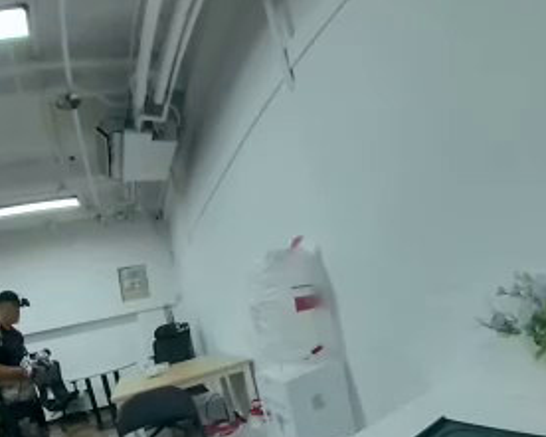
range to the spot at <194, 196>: 3.30 m
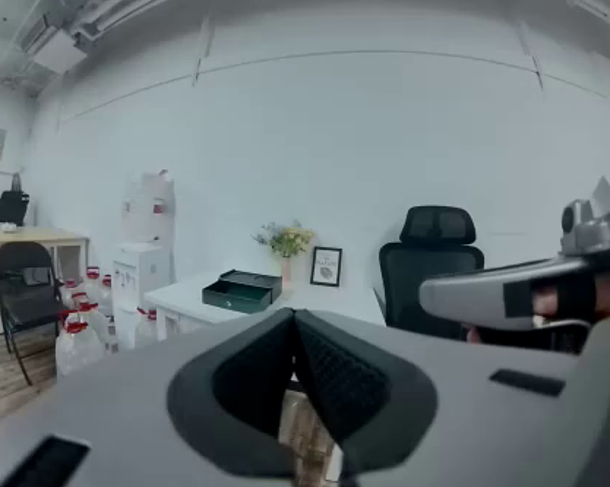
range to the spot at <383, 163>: 1.11 m
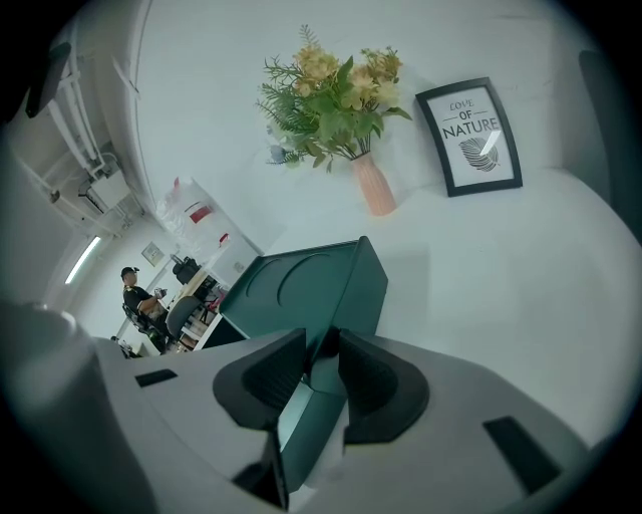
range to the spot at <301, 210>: 0.54 m
